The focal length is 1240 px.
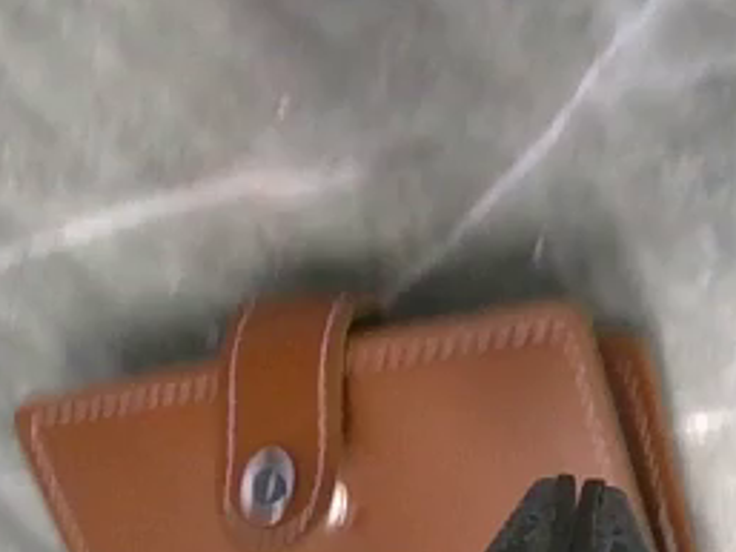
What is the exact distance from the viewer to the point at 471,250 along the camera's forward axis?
19.7cm

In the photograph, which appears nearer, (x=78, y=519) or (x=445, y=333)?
(x=445, y=333)

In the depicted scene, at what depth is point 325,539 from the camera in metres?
0.203

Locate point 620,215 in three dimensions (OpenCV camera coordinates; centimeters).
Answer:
(3.8, -0.9, 18.4)

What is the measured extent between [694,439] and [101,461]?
0.323 ft

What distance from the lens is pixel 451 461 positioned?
0.625 feet

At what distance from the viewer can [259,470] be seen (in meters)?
0.196

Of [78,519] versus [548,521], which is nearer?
[548,521]

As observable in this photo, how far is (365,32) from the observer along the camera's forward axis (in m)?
0.191

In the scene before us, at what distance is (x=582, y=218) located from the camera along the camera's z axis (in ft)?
0.613

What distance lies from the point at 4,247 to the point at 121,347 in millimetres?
26

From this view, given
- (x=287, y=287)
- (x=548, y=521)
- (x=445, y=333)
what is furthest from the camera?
(x=287, y=287)

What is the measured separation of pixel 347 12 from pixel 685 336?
7.0cm

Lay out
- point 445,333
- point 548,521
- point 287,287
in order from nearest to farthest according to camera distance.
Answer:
point 548,521 < point 445,333 < point 287,287

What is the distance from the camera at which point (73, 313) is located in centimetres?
23.2

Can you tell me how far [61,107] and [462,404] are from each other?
0.083 m

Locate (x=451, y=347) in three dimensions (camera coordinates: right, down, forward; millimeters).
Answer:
(13, 11, 185)

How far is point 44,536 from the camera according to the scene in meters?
0.256

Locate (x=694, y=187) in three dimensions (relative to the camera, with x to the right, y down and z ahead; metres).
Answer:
(0.048, -0.013, 0.178)

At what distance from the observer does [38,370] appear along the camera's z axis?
0.241 metres

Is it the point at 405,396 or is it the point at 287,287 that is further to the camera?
the point at 287,287

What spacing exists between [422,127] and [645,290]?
0.138 feet
